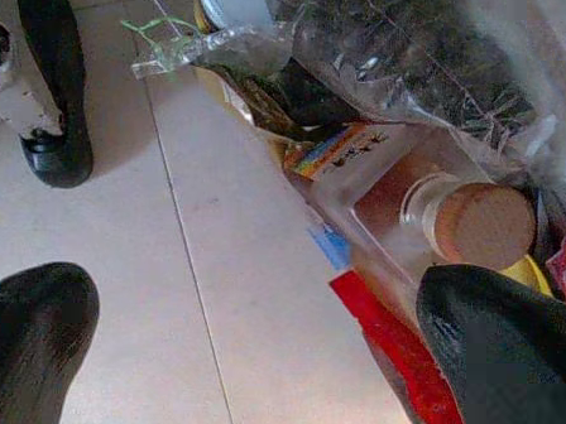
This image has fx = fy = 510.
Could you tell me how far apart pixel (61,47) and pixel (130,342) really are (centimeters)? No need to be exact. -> 35 cm.
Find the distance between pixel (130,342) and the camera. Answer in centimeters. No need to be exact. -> 62 cm.
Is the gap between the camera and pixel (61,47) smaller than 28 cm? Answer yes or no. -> No.
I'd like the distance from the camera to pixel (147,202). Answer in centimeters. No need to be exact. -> 60 cm.
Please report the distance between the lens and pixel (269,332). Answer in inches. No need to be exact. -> 26 in.
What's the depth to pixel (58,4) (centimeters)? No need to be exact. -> 54 cm.
